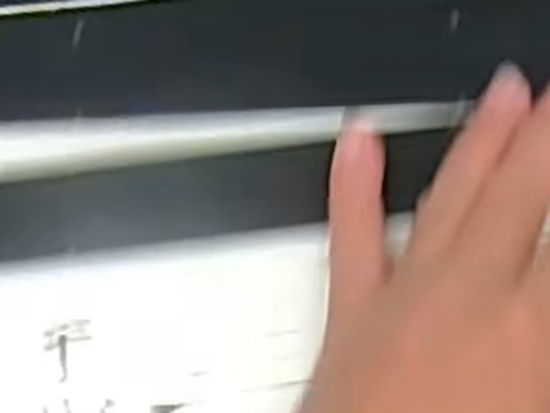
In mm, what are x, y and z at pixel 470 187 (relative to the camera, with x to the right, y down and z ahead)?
(55, -5, 315)

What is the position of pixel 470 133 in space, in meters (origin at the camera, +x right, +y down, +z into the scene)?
(0.057, -0.021, 0.329)

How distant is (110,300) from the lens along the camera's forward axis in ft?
1.096

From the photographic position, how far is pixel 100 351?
13.00 inches

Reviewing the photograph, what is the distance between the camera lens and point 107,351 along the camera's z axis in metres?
0.330

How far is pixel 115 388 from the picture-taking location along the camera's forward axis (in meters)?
0.327

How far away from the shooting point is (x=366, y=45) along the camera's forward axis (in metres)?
0.350

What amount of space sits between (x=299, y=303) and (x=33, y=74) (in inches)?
4.26

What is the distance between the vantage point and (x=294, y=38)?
13.91 inches

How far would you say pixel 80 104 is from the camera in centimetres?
35.2

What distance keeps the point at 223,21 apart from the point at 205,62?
0.014 meters

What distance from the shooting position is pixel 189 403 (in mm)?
323

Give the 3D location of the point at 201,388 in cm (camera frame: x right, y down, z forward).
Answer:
(-2.0, 5.0, 32.4)

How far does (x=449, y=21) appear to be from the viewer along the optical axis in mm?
347
